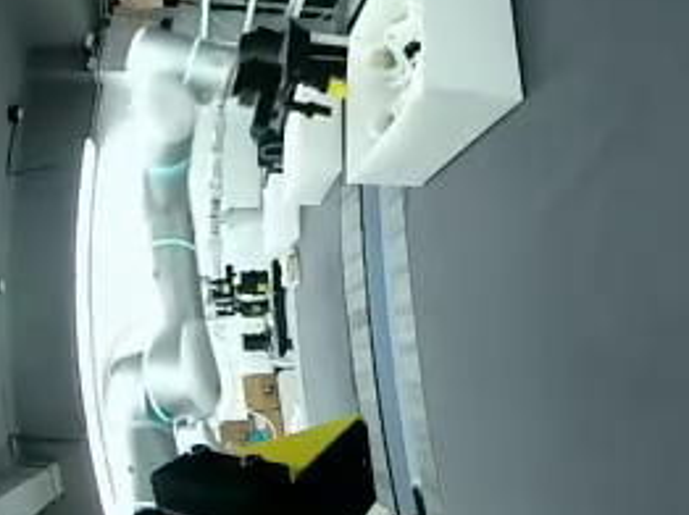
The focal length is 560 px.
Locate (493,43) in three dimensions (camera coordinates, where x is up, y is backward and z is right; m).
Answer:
(0.278, -0.660, 0.179)

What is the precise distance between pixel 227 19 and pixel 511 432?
5070 mm

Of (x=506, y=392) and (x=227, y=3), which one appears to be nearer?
(x=506, y=392)

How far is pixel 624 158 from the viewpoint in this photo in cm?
47.8

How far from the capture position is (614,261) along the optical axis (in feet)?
1.63

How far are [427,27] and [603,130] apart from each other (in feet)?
0.86

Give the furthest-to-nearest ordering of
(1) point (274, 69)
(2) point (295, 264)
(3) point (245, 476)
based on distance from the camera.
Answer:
(2) point (295, 264) → (1) point (274, 69) → (3) point (245, 476)

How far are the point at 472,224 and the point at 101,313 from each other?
4513 millimetres

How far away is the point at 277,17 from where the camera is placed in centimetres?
490.2

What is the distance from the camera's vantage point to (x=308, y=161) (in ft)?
5.89

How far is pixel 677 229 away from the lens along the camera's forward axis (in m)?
0.41

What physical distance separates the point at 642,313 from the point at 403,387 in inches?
29.92

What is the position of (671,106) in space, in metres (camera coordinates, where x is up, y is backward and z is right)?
(0.137, -0.411, 0.282)

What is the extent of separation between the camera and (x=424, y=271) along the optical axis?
1.01m

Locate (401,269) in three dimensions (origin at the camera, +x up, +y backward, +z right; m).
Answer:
(-0.024, -1.140, 0.117)

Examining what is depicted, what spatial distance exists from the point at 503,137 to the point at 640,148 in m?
0.27

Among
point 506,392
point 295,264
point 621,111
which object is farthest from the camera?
point 295,264

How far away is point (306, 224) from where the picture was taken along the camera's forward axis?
236.4 centimetres

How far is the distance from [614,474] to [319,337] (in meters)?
1.71

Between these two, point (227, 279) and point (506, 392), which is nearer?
point (506, 392)

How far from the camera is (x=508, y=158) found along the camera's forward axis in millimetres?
698

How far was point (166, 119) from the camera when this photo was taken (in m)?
0.84

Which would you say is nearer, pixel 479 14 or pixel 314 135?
pixel 479 14
